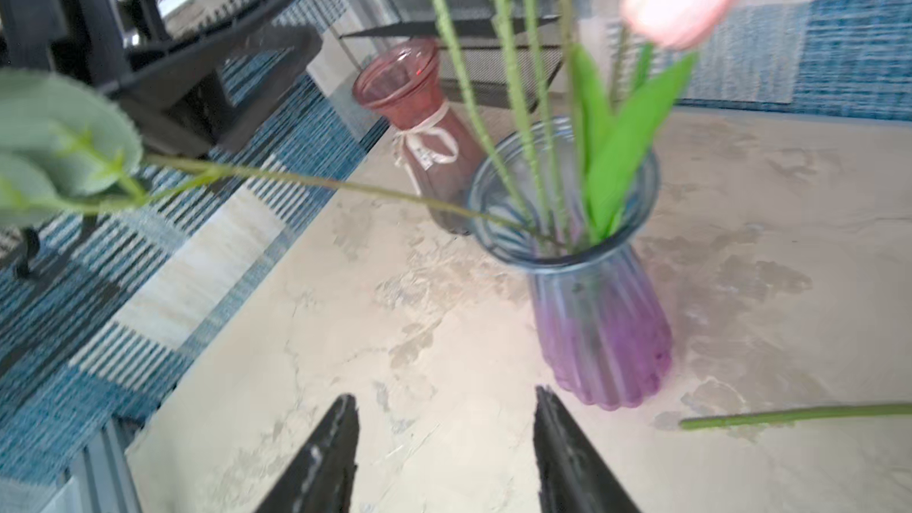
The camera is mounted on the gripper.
To lose sight of the thin green flower stem @ 779,415 as quickly as possible by panning, which way should the camera go, right or left? Answer: left
If I poke the right side of the thin green flower stem @ 779,415, as seen in the image, does it move closer to the purple vase @ 603,329? Answer: yes
If objects were handed over in order from the top of the image to the bottom, which of the purple vase @ 603,329 or the thin green flower stem @ 779,415 would be handed over last? Answer: the thin green flower stem
To grab the purple vase @ 603,329, should the gripper head right or left in the camera's view? Answer: right
